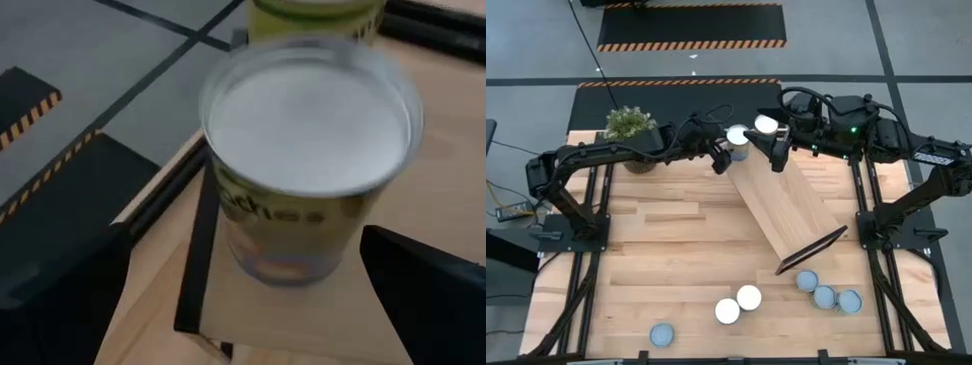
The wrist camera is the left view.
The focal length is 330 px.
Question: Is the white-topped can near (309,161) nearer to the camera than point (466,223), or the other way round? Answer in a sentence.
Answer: Of the two, point (466,223) and the white-topped can near (309,161), the one nearest the camera is the white-topped can near (309,161).

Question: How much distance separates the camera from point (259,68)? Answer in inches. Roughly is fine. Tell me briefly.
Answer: Along the camera's viewing axis, point (259,68) is 4 in out.

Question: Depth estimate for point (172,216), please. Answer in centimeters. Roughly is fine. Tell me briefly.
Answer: The distance from the camera to point (172,216) is 36 cm.

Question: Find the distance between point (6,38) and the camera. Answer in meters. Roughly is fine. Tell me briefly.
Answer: The depth of point (6,38) is 2.12 m.

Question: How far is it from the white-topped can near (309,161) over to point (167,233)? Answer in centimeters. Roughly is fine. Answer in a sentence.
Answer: The segment joining the white-topped can near (309,161) and point (167,233) has a length of 28 cm.

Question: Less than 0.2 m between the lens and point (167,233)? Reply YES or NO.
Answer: NO

